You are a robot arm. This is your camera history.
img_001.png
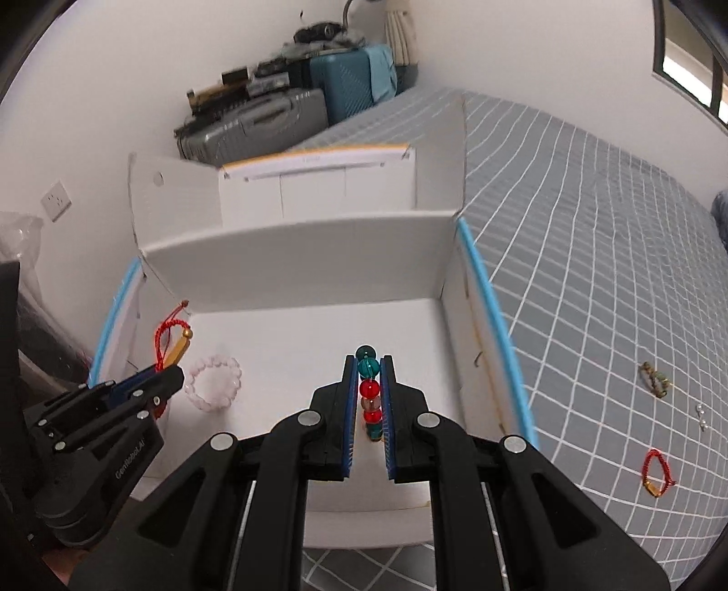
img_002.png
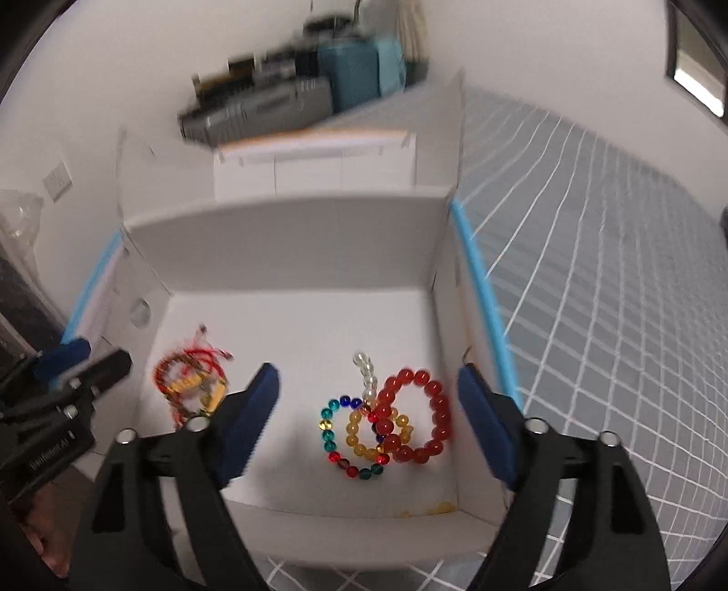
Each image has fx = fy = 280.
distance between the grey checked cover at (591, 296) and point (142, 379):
22.5 inches.
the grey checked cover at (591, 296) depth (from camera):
11.6 inches.
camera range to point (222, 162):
15.6 inches.
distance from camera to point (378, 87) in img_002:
32.2 inches.
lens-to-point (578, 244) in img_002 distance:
14.4 inches.
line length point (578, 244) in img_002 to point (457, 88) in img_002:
13.2 inches.
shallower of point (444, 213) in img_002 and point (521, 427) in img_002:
Point (521, 427) in img_002.
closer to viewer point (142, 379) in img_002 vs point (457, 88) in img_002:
Point (457, 88) in img_002.
